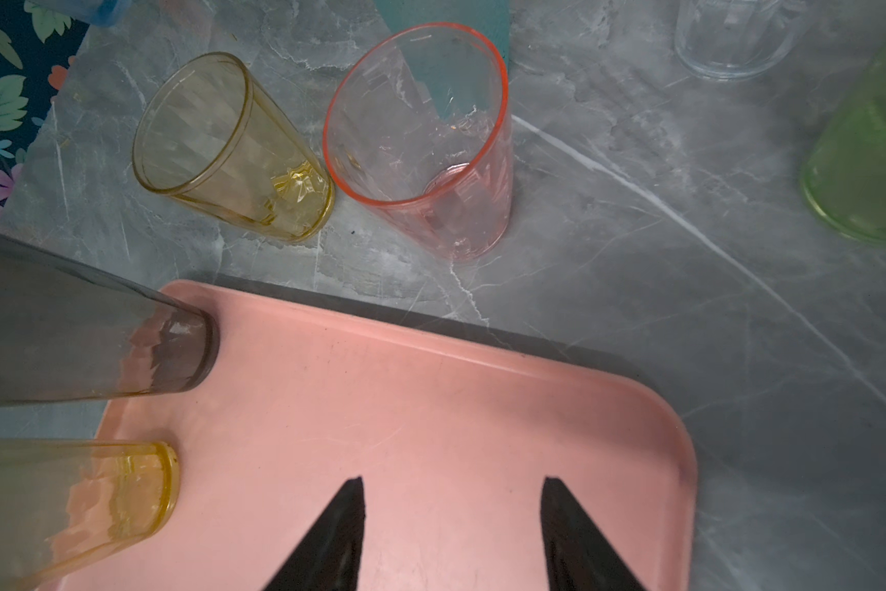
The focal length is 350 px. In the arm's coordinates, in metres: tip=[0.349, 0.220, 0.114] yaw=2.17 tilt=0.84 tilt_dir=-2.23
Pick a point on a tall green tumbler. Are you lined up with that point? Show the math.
Tall green tumbler: pixel (850, 200)
Where the gripper would land if it went straight down: (503, 459)
Offset right in the image ≈ 0.159 m
Offset up in the image ≈ 0.102 m
Image right, in the arm's axes = (cos(yaw), sin(yaw)) = (cos(2.17), sin(2.17)) = (-0.564, 0.826)
Image up, in the arm's axes = (-sin(yaw), cos(yaw)) = (-0.826, -0.564)
Move = offset right × image right + offset up × image up = 0.159 × (-0.564, 0.826) + 0.102 × (-0.826, -0.564) = (-0.174, 0.074) m
Target = tip + move = (0.349, 0.220) + (-0.174, 0.074) = (0.175, 0.294) m
Length of the move = √((-0.174)² + 0.074²) = 0.189 m
Lined up (within 0.02 m)? 0.189 ≥ 0.02, so no
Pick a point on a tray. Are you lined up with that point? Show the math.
Tray: pixel (329, 397)
Where the gripper would land if it went straight down: (503, 459)
Offset right in the image ≈ -0.110 m
Offset up in the image ≈ 0.032 m
Image right, in the arm's axes = (cos(yaw), sin(yaw)) = (cos(2.17), sin(2.17)) = (-0.564, 0.826)
Image up, in the arm's axes = (-sin(yaw), cos(yaw)) = (-0.826, -0.564)
Move = offset right × image right + offset up × image up = -0.110 × (-0.564, 0.826) + 0.032 × (-0.826, -0.564) = (0.036, -0.109) m
Target = tip + move = (0.349, 0.220) + (0.036, -0.109) = (0.385, 0.111) m
Length of the move = √(0.036² + (-0.109)²) = 0.115 m
Lined up (within 0.02 m)? 0.115 ≥ 0.02, so no
